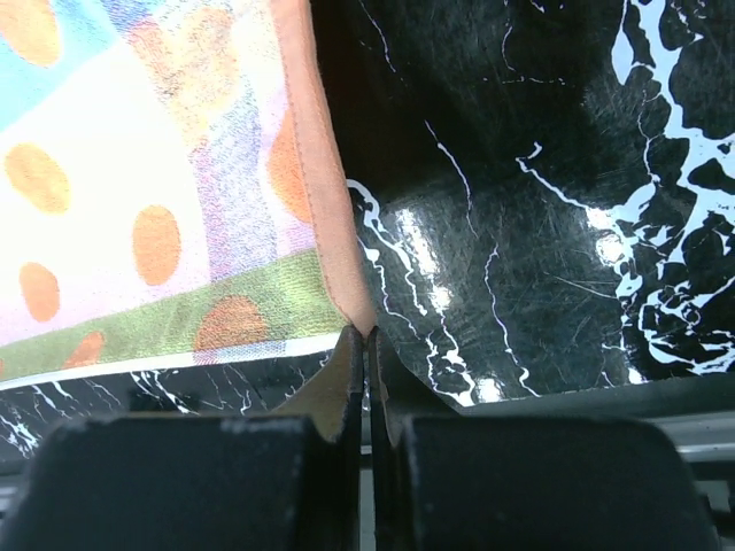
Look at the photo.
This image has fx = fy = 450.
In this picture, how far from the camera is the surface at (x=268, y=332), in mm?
236 mm

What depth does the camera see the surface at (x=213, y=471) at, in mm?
32 mm

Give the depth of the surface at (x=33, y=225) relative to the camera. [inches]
11.1 in

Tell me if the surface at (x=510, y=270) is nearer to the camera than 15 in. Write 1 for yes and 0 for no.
1

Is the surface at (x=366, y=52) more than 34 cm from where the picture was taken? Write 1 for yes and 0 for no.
0

